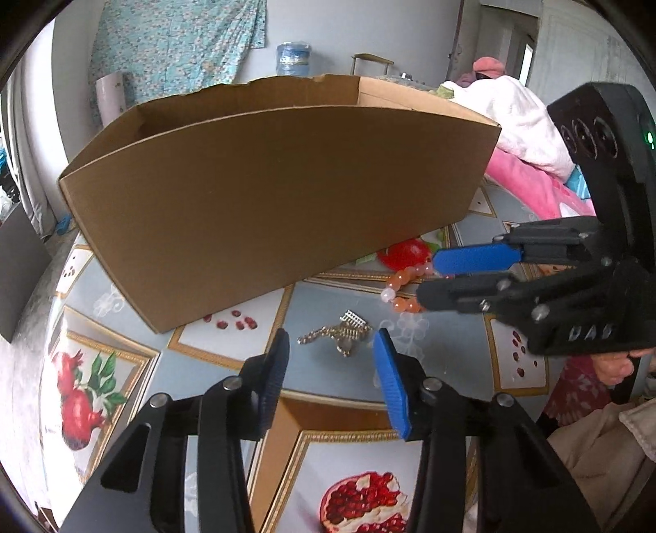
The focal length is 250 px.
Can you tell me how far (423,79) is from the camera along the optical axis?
5.993 feet

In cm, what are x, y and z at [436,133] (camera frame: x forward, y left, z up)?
(12.7, -6.6, 8.8)

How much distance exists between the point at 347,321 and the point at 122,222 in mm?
134

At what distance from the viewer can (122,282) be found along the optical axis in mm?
94

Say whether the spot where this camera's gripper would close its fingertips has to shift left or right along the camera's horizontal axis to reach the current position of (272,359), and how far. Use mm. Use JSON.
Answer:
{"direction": "left", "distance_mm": 22}

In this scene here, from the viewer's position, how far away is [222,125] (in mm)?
73

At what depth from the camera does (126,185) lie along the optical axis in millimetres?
68

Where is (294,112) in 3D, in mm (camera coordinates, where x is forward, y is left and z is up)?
(83, 13, 64)

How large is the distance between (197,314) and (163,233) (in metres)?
0.065

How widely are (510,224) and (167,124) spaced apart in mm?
418

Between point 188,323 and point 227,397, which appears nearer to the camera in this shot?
point 227,397

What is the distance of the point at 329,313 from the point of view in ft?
0.516

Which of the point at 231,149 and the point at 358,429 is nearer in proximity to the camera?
the point at 231,149

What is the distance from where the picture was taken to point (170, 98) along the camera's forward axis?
0.181 m

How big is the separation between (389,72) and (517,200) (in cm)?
232.0

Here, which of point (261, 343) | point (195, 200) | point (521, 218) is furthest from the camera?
point (521, 218)

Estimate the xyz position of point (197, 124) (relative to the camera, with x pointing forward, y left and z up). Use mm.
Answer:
(68, 46, 53)

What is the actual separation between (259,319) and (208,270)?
46mm

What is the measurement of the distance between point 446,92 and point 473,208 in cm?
51.7

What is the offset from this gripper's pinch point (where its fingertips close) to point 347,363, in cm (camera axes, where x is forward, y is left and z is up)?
(0.6, -1.1, -1.4)

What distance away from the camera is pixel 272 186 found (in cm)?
10.6

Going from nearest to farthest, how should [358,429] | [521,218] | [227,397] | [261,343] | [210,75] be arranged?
[227,397] < [358,429] < [261,343] < [521,218] < [210,75]

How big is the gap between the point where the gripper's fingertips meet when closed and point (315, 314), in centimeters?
2.9

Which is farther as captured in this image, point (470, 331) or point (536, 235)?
point (470, 331)

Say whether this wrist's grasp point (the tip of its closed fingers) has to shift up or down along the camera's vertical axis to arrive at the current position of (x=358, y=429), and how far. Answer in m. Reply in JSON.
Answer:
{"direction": "down", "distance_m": 0.044}

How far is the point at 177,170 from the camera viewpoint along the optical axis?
0.251 ft

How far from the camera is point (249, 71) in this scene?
54.05 inches
